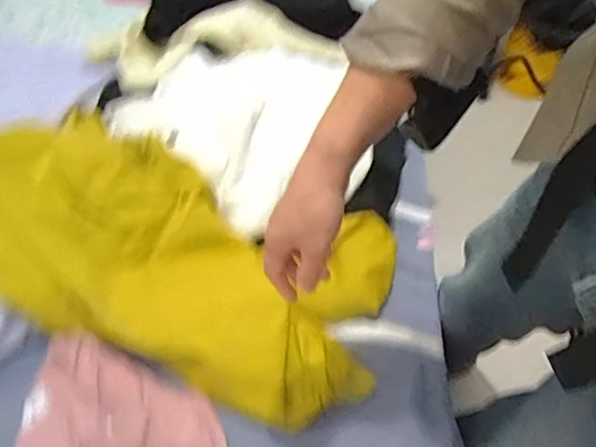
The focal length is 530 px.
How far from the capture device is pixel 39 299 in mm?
662

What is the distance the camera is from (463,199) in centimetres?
134.6

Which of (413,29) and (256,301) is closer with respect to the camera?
(413,29)

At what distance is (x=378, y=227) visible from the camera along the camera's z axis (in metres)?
0.762

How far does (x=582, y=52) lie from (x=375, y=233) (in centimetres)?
39.4

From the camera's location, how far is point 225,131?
2.808 ft

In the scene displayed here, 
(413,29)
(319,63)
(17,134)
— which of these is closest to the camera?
(413,29)

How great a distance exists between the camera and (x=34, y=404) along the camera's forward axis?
24.36 inches

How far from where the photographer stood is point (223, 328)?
2.120ft

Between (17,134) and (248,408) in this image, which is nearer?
(248,408)

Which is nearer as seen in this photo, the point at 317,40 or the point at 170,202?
the point at 170,202

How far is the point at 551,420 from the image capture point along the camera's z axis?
52.8cm

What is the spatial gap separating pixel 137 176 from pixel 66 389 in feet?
0.983

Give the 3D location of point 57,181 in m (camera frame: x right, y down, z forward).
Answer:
(-0.330, -0.058, 0.711)

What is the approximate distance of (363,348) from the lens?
708 millimetres

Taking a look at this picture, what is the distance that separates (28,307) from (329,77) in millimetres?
587

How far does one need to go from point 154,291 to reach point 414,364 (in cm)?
36.9

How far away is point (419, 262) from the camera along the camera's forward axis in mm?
830

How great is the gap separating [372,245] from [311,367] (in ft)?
0.654

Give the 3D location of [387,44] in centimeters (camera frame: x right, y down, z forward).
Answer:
(5.9, -11.9, 35.6)

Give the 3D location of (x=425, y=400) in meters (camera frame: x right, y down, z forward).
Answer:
(0.171, 0.239, 0.707)

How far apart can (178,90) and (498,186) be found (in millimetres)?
852

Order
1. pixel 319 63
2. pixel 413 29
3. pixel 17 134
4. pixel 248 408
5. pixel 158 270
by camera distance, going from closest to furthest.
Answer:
pixel 413 29 → pixel 248 408 → pixel 158 270 → pixel 17 134 → pixel 319 63
